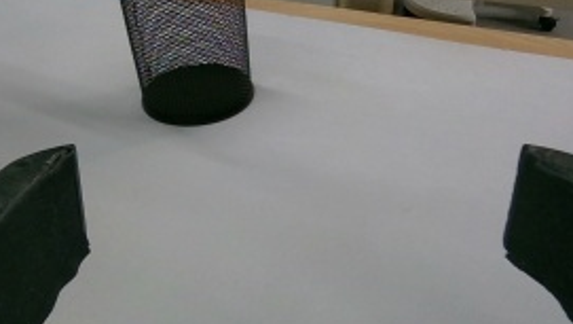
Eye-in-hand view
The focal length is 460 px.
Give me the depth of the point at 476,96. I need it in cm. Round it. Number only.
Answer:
33
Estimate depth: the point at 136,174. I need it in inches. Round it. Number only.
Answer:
11
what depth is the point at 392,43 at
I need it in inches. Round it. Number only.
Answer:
16
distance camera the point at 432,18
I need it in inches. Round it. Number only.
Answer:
76
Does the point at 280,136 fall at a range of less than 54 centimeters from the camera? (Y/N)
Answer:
Y.
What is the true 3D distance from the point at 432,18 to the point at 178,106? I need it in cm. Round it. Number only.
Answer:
185
